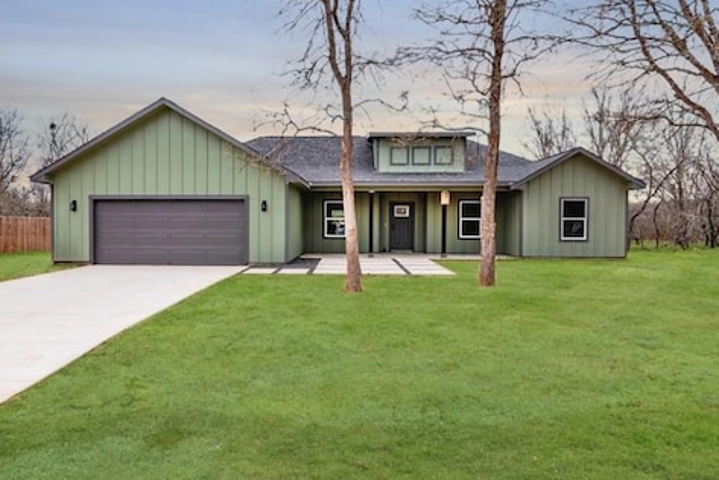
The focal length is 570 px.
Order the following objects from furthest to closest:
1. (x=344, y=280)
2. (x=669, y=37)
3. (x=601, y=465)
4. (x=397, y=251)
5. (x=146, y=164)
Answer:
1. (x=397, y=251)
2. (x=146, y=164)
3. (x=344, y=280)
4. (x=669, y=37)
5. (x=601, y=465)

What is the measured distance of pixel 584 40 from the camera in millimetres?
10502

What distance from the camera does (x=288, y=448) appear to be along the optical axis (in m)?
3.56

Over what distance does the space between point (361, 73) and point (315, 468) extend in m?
8.70

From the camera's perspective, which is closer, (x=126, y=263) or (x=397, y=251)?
(x=126, y=263)

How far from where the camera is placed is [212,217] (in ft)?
51.3

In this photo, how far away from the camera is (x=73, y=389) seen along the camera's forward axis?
15.4 feet

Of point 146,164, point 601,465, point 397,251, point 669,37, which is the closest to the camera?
point 601,465

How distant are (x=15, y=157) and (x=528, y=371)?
1369 inches

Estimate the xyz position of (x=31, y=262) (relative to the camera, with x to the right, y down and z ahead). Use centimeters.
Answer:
(-1013, 67, 1743)

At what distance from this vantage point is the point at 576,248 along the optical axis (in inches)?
711

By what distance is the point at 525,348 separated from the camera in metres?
6.19

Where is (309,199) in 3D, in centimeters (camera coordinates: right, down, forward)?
(-174, -141, 1968)

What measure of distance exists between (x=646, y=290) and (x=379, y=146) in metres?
10.9

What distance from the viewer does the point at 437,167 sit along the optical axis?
64.5ft

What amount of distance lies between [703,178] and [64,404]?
28479 mm

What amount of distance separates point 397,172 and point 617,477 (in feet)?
55.0

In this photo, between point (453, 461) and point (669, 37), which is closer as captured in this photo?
point (453, 461)

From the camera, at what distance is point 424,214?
1999 cm

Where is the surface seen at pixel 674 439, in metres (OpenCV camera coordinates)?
(1.98, 1.25, 3.75)

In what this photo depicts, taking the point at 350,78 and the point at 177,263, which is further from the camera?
the point at 177,263

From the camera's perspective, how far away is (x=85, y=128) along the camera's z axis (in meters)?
36.0

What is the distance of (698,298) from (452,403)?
290 inches
